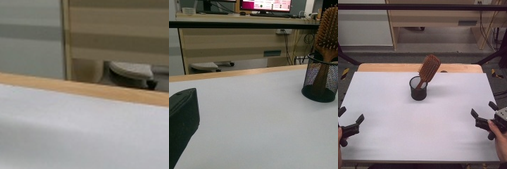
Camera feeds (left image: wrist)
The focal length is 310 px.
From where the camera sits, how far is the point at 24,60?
1681 mm

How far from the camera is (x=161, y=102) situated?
19.14 inches

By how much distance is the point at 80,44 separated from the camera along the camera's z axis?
158.2 cm

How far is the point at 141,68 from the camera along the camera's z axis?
6.692 feet

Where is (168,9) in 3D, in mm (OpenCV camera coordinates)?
(352, -315, 1374)

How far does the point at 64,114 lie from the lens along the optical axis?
0.41 m

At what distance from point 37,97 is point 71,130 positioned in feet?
0.37

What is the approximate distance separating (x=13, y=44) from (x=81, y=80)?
1.427 feet

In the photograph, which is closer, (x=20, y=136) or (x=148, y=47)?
(x=20, y=136)

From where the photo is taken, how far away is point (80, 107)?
1.409 ft

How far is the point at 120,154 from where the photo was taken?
322 mm

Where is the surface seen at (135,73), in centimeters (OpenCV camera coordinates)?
(32.1, -6.8, 201.2)

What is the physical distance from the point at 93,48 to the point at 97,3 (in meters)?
0.22

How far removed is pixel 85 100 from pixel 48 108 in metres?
0.06

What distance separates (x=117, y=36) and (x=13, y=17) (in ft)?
1.78

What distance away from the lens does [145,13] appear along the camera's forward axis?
1.41m

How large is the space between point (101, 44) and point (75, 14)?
188mm

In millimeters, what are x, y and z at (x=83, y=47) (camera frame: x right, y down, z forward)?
(-10, -182, 1586)

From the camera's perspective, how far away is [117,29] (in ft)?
4.88
